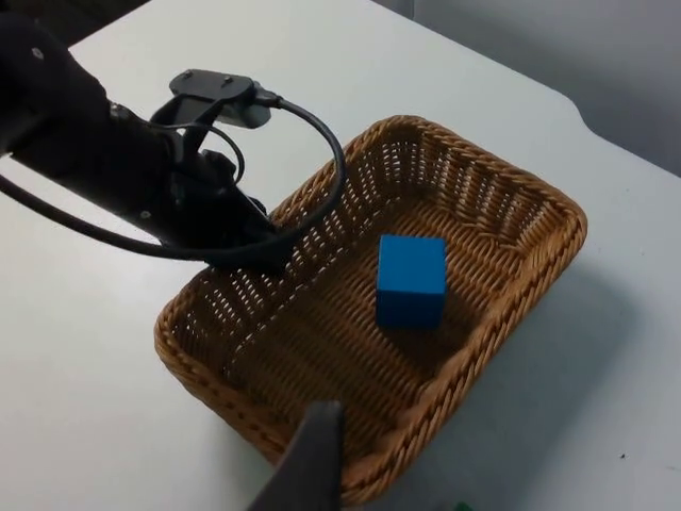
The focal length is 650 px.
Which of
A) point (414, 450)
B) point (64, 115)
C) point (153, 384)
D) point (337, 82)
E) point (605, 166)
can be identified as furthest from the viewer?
point (337, 82)

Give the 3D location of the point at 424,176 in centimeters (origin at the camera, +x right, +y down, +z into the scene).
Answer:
(7.6, -8.8, 58.2)

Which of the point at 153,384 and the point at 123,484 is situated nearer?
the point at 123,484

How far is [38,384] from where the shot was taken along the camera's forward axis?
1.674ft

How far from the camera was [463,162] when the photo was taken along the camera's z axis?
0.546m

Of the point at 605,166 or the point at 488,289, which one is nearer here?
the point at 488,289

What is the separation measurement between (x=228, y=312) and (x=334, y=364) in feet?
0.300

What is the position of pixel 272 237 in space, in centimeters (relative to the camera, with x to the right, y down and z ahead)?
(-4.7, -2.6, 46.0)

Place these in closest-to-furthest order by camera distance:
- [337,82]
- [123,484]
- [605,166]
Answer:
[123,484] < [605,166] < [337,82]

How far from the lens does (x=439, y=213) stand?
57.9 centimetres

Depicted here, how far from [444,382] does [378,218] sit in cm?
20.3

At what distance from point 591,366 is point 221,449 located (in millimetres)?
281

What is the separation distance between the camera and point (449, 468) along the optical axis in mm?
454

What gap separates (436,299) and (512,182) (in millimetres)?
126

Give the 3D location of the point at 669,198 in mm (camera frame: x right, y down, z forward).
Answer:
(294, -68, 584)

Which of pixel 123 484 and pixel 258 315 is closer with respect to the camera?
pixel 123 484

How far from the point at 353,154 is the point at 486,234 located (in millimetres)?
133

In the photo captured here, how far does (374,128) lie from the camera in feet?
1.842

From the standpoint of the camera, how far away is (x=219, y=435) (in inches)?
18.78

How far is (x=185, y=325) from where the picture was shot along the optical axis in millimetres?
470

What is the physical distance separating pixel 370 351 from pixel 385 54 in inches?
14.96

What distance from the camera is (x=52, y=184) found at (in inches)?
25.01

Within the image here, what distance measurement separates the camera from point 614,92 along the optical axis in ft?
2.202
